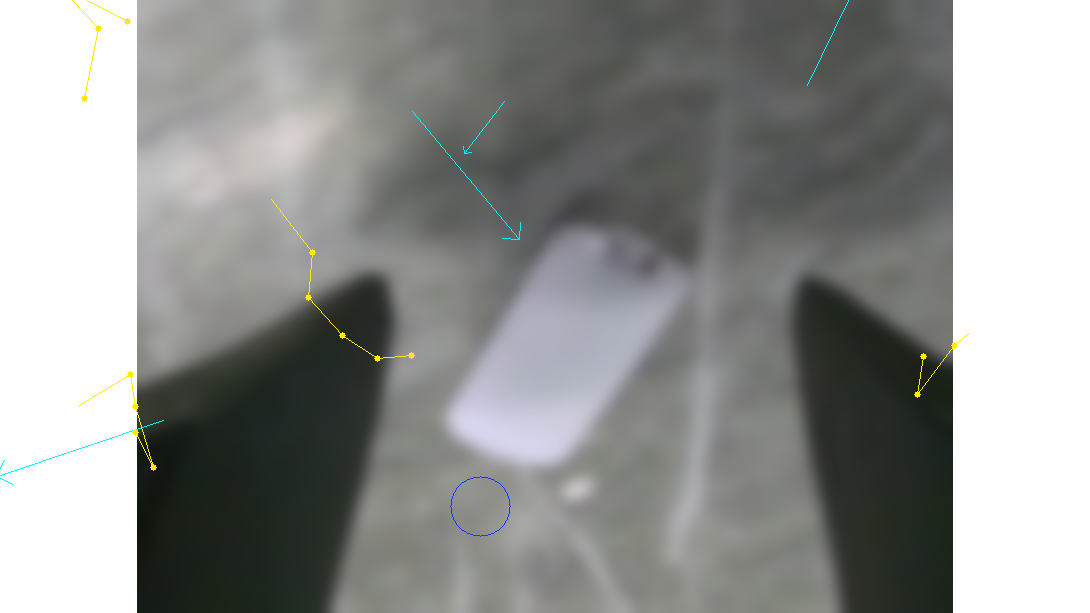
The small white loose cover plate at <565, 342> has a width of 2.7cm.
